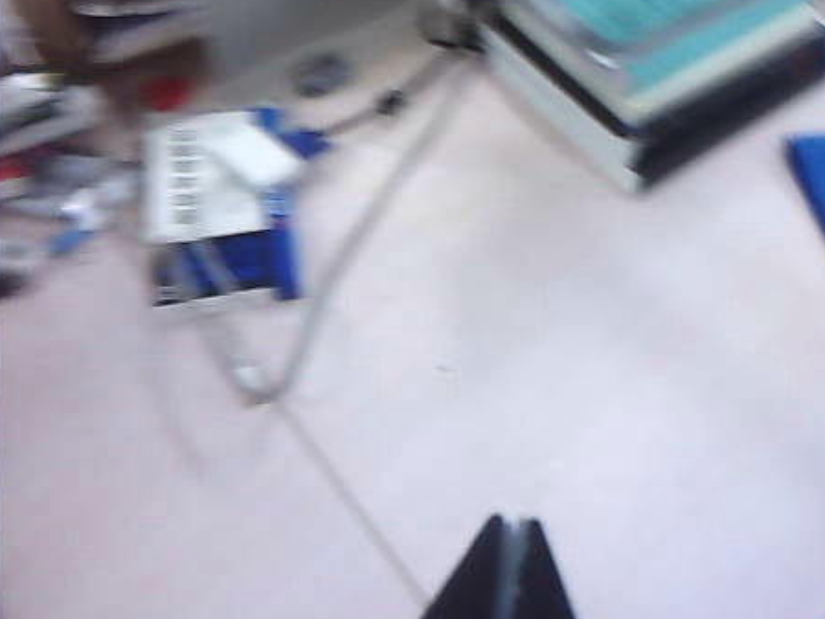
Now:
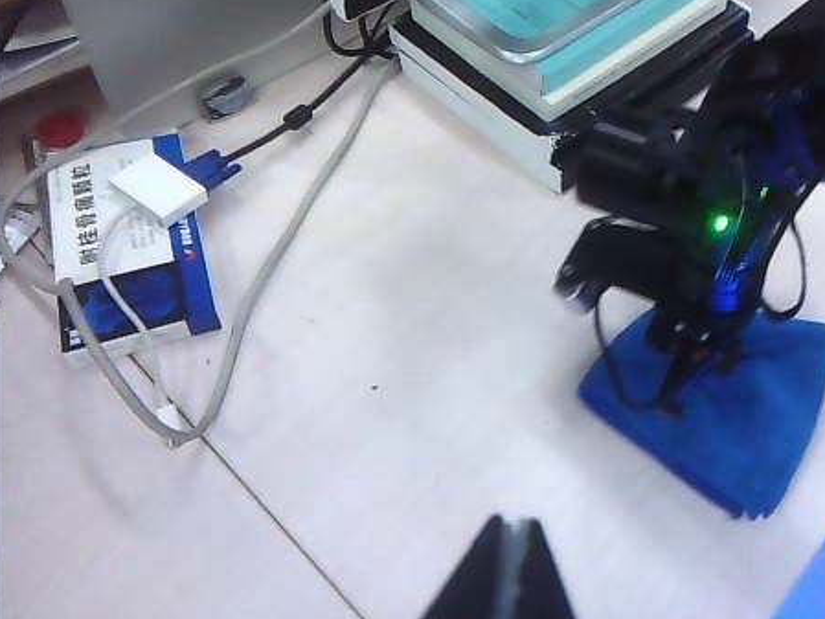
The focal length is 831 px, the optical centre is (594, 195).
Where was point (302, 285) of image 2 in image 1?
[380, 264]
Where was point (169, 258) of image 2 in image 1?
[259, 226]
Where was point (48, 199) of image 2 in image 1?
[147, 159]
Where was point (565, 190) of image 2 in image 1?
[638, 194]
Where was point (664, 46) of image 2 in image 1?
[748, 62]
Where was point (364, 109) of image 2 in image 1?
[450, 99]
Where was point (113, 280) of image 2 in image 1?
[204, 242]
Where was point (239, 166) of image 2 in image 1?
[328, 143]
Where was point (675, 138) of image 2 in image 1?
moved
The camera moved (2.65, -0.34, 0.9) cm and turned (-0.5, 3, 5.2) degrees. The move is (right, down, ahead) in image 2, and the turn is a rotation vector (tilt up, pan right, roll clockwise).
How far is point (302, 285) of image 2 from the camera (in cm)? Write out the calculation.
In image 1: (380, 264)
Lens distortion: small
With the camera's turn undone = (380, 264) rotated by (0.5, -3, -5.2) degrees = (340, 279)
Shift in x = 340 - 302 = 38 px
Pixels from centre = 340 - 594 = -254 px
Depth = (focal length * move right - pixels from centre * move ahead) / shift = (831 * 2.65 - (-254) * 0.9) / 38 = (2202.15 - (-228.6)) / 38 = 2430.75 / 38 = 64.0 cm
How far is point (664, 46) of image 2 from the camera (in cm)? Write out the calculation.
In image 1: (748, 62)
Lens distortion: small
With the camera's turn undone = (748, 62) rotated by (0.5, -3, -5.2) degrees = (691, 44)
Shift in x = 691 - 664 = 27 px
Pixels from centre = 691 - 594 = 97 px
Depth = (focal length * move right - pixels from centre * move ahead) / shift = (831 * 2.65 - 97 * 0.9) / 27 = (2202.15 - 87.3) / 27 = 2114.85 / 27 = 78.3 cm
